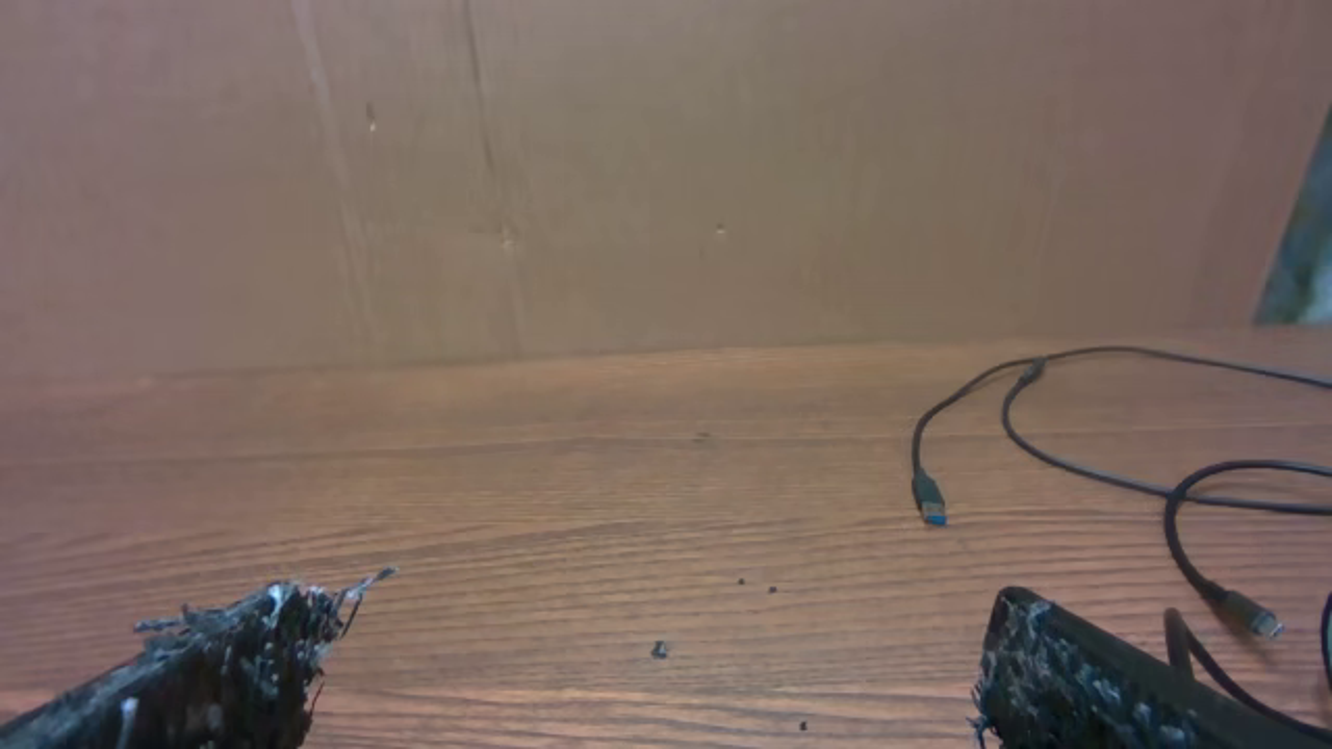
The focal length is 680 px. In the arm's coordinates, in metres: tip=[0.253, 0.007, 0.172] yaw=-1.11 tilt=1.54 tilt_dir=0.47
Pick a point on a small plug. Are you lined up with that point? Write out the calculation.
Small plug: pixel (1241, 606)
Spot straight below the gripper: below the picture
Offset right in the picture ≈ 0.257 m
Offset up in the picture ≈ 0.165 m
Picture right, in the arm's axes = (cos(yaw), sin(yaw)) = (cos(-1.11), sin(-1.11)) = (0.445, -0.896)
Picture up, in the arm's axes = (-sin(yaw), cos(yaw)) = (0.896, 0.445)
Move = offset right · picture right + offset up · picture up = 0.257 · (0.445, -0.896) + 0.165 · (0.896, 0.445) = (0.262, -0.157) m
Target = tip + move = (0.253, 0.007) + (0.262, -0.157) = (0.515, -0.150) m
Length of the move = √(0.262² + (-0.157)²) = 0.305 m
Lined up (within 0.02 m)? 0.305 ≥ 0.02, so no
